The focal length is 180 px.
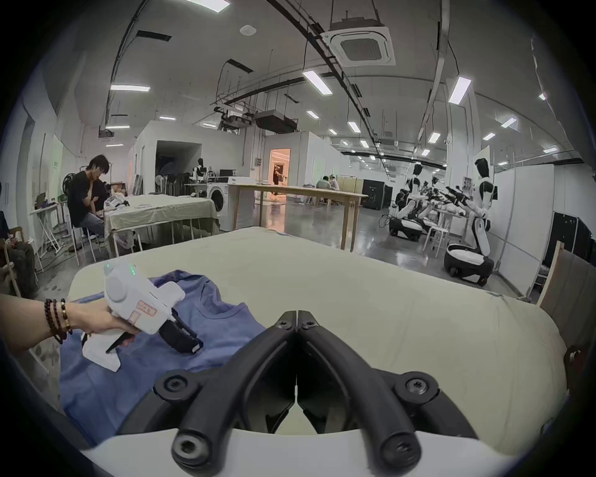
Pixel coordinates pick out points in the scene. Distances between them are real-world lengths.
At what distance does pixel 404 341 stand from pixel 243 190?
255.7cm

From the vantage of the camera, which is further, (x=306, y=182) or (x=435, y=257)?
(x=306, y=182)

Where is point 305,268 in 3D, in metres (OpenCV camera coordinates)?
(0.031, 0.117, 0.678)

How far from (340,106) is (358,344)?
355.98 inches

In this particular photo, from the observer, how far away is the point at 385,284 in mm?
592

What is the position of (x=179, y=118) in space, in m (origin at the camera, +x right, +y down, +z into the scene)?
(-4.748, -4.836, 4.915)

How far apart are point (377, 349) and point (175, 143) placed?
25.621ft

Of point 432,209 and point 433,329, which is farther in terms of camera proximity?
point 432,209

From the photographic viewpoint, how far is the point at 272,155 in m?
7.456

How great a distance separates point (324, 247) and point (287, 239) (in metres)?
0.224

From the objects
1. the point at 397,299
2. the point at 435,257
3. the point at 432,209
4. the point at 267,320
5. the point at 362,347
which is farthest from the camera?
the point at 432,209

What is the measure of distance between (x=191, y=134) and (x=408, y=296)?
25.720 feet

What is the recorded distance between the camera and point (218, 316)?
37.0 cm

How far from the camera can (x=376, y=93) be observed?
5024mm

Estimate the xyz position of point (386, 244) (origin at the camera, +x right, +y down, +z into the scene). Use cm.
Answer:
(151.9, 9.2, 276.3)

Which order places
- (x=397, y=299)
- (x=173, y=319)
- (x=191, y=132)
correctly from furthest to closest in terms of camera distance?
1. (x=191, y=132)
2. (x=397, y=299)
3. (x=173, y=319)

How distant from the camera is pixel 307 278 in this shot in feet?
1.994

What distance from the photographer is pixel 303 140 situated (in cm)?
643.7

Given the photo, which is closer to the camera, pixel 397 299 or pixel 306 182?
pixel 397 299

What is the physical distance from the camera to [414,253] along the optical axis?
237.8 cm

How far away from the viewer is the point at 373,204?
24.537 ft

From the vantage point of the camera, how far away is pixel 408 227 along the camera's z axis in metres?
2.956

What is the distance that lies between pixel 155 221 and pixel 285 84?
4.808 metres
